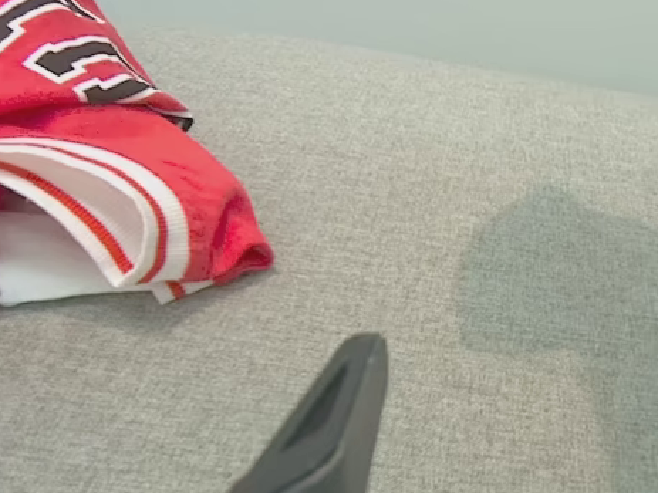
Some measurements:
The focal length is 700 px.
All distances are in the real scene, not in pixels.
How far is the spot at pixel (304, 326) located from the spot at pixel (383, 14)?
51.4 centimetres.

Would the spot at pixel (383, 14) be more than 110 centimetres from the camera in this shot? (yes/no)
No.

In this picture, how far from the camera is the spot at pixel (583, 39)?
63.5 centimetres.

Tell me the distance from the viewpoint to the spot at pixel (141, 44).
40.4 centimetres.

distance camera the spot at pixel (508, 439)
17.8 centimetres.

Is the spot at pixel (54, 391) nearer than 30 centimetres to the camera or not? (yes/no)
Yes.

Any idea how far the spot at pixel (425, 186) is from the spot at pixel (141, 44)?
20.0 centimetres.

